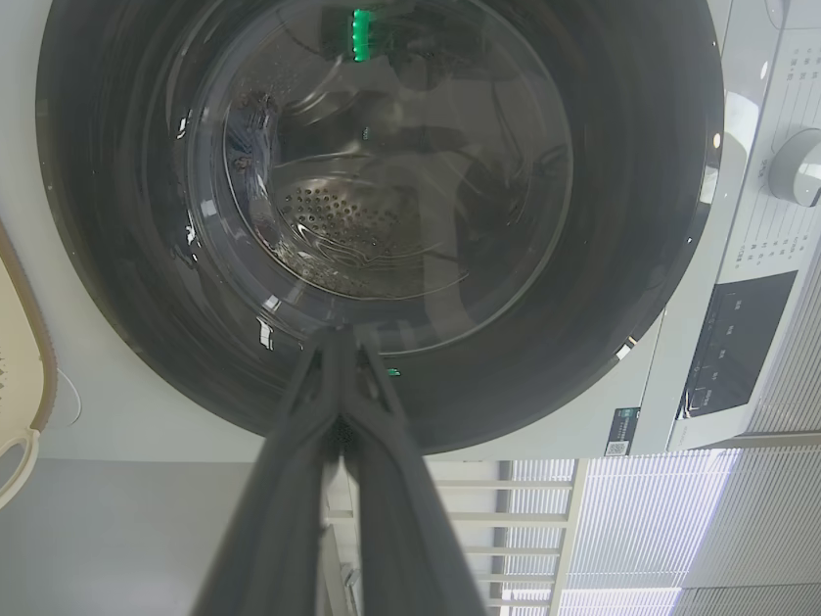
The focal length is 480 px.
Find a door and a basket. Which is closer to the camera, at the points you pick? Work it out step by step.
Door: pixel (118, 234), depth ≈ 37.4 cm
Basket: pixel (11, 274), depth ≈ 42.8 cm
Comparison: 37.4 < 42.8
Closer to the camera: door
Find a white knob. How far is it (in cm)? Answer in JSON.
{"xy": [807, 165], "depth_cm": 33.8}
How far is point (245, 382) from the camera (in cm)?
43.2
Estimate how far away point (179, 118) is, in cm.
35.4
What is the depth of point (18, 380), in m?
0.46
